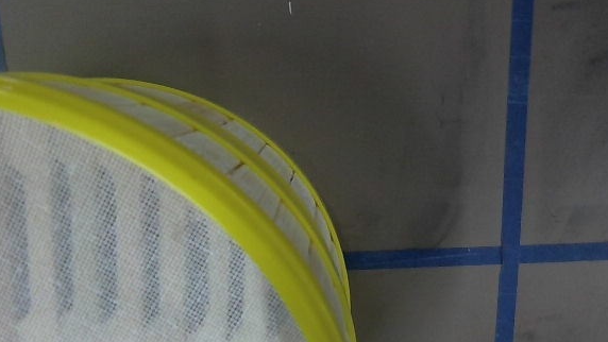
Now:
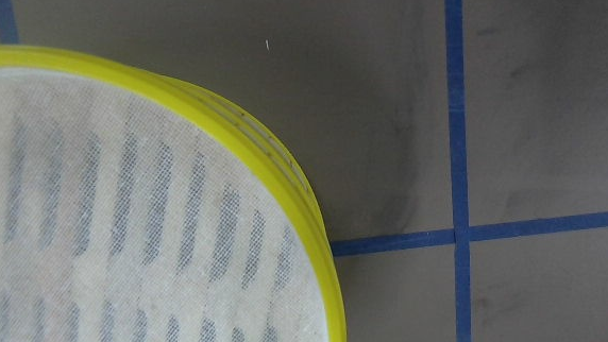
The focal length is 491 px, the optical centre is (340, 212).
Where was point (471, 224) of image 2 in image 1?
[523, 242]
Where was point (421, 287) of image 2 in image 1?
[456, 313]
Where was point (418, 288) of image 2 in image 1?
[452, 314]
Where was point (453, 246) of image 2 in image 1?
[498, 267]
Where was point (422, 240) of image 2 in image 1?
[461, 257]
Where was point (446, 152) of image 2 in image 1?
[501, 153]
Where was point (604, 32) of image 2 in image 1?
out of view
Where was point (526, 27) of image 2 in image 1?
out of view
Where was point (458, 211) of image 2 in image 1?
[509, 226]
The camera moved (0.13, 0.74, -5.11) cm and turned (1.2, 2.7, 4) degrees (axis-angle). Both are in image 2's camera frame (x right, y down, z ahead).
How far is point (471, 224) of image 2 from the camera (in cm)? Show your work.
Same point in image 1: (523, 242)
Lens distortion: small
Without the rotation = (523, 242) rotated by (-1.2, -2.7, -4) degrees = (499, 240)
Shift in x = 499 - 471 = 28 px
Pixels from centre = 499 - 340 = 159 px
Depth = (focal length * move right - pixels from centre * move ahead) / shift = (491 * 0.13 - 159 * (-5.11)) / 28 = (63.83 - (-812.49)) / 28 = 876.32 / 28 = 31.3 cm
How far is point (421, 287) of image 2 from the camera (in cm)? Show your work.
Same point in image 1: (456, 313)
Lens distortion: small
Without the rotation = (456, 313) rotated by (-1.2, -2.7, -4) degrees = (439, 315)
Shift in y = 315 - 287 = 28 px
Pixels from centre = 315 - 212 = 103 px
Depth = (focal length * move down - pixels from centre * move ahead) / shift = (491 * 0.74 - 103 * (-5.11)) / 28 = (363.34 - (-526.33)) / 28 = 889.67 / 28 = 31.8 cm
